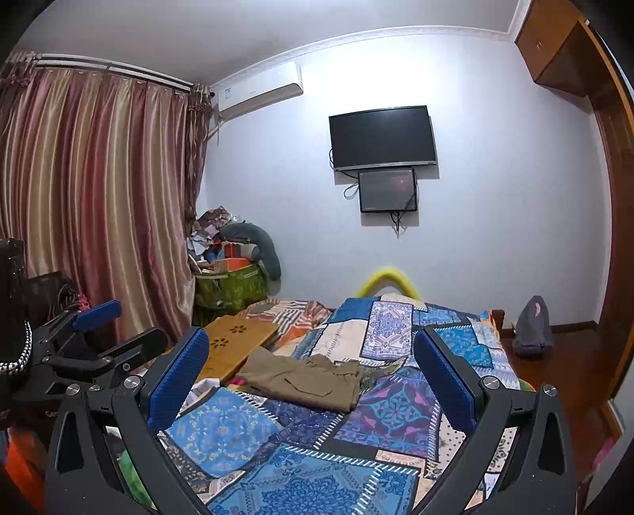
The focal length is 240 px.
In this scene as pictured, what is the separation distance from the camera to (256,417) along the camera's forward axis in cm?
44.2

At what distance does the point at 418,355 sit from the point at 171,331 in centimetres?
191.2

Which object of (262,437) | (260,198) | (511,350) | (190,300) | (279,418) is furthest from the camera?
(260,198)

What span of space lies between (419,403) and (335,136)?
1.69m

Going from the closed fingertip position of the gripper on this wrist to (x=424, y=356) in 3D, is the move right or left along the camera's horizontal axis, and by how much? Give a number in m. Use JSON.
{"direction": "right", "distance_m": 0.056}

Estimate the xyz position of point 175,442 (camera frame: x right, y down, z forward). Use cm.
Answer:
(-26.7, 35.8, 33.4)

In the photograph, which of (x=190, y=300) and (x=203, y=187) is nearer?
(x=190, y=300)

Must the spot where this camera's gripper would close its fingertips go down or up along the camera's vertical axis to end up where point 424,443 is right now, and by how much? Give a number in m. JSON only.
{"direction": "down", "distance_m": 0.292}

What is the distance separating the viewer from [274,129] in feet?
6.07

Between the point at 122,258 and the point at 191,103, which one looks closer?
the point at 122,258

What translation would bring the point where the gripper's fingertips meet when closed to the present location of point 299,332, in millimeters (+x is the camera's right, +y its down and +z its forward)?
(-51, 302, 1028)

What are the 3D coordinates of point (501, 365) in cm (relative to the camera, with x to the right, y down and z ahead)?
(53.6, 28.4, 47.9)

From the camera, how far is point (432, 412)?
1.344 feet

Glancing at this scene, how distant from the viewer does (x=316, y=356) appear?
0.66m

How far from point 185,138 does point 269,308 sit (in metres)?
1.82

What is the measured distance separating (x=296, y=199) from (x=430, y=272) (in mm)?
1162

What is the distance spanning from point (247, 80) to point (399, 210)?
1.75m

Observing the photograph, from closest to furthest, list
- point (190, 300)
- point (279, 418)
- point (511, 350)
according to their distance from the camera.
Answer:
point (279, 418), point (511, 350), point (190, 300)

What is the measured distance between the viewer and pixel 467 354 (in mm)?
561

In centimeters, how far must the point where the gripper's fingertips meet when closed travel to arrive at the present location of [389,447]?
36.9

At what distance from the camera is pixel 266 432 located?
416 millimetres

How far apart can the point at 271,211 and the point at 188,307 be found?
3.398 ft

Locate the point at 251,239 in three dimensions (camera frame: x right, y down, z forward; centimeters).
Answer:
(-46.6, -19.1, 191.9)

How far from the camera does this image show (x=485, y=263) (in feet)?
4.61

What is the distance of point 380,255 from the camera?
171.4 cm

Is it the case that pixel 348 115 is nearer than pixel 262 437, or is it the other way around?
pixel 262 437

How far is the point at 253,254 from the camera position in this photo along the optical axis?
6.225ft
